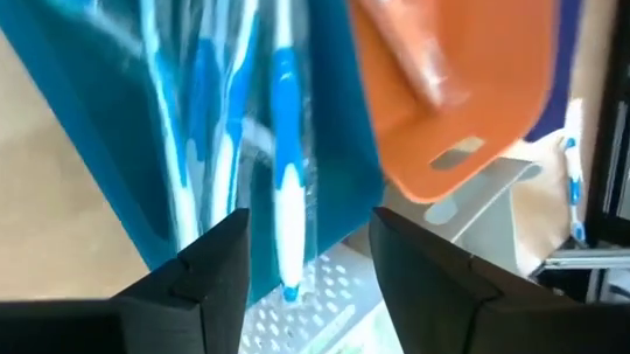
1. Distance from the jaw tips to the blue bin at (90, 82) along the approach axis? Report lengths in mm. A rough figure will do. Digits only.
82
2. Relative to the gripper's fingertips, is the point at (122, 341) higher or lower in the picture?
lower
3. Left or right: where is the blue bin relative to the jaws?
left
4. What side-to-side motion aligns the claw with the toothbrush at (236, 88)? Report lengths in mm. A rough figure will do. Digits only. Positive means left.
+27
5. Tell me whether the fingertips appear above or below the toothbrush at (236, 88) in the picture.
below
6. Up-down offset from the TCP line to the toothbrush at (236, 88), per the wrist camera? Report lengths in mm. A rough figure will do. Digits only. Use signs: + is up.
+26
